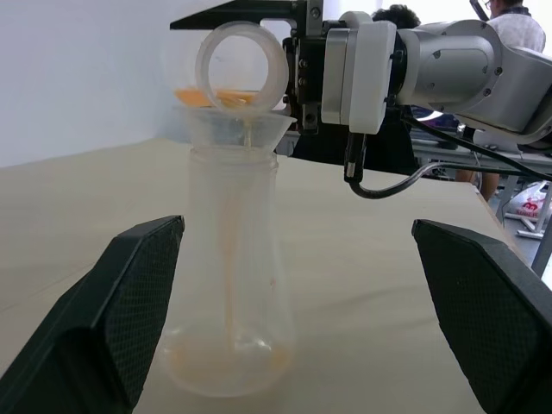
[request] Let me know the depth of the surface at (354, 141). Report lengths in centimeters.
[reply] Approximately 19.1 cm.
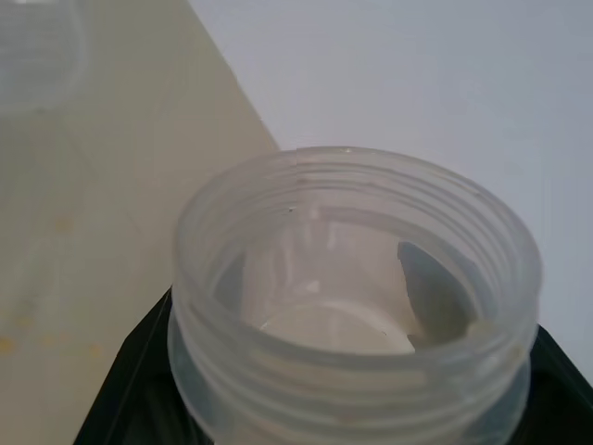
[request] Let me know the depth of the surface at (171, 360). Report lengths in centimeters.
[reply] Approximately 7.3 cm.
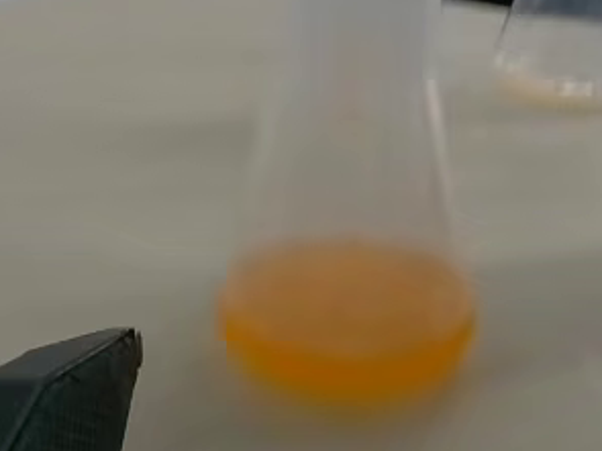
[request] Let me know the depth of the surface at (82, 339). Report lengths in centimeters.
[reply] Approximately 9.6 cm.
